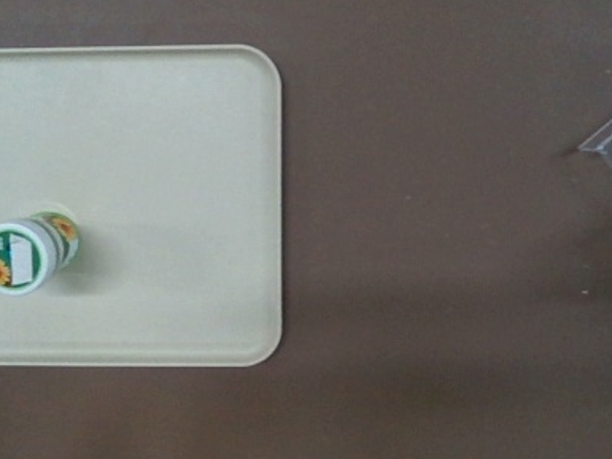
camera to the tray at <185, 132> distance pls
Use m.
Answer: 0.503
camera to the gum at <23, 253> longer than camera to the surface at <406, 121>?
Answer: No
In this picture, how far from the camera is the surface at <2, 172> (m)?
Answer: 0.498
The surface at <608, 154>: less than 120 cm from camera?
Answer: Yes
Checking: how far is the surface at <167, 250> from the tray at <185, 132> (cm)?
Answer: 10.0
